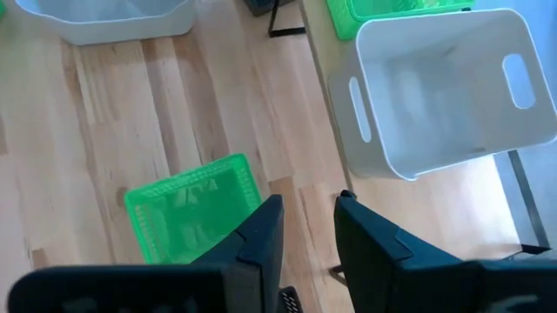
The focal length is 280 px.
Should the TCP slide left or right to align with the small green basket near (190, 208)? left
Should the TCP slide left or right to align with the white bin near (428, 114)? right
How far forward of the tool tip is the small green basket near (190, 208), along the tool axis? roughly 25.2 cm
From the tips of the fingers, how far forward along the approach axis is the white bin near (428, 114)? roughly 23.7 cm
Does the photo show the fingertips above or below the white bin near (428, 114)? below
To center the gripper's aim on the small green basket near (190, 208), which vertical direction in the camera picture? down
